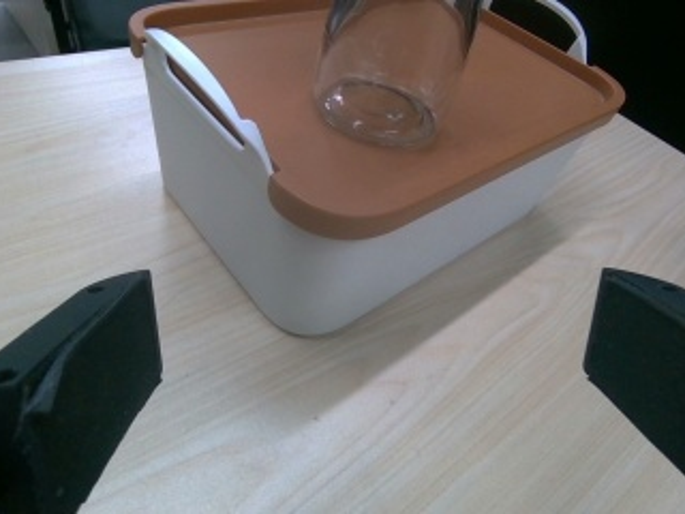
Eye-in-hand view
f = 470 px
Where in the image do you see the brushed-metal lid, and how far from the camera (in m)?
I can't find the brushed-metal lid in this picture.
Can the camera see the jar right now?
Yep.
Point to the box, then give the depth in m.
<343, 251>, 0.188 m
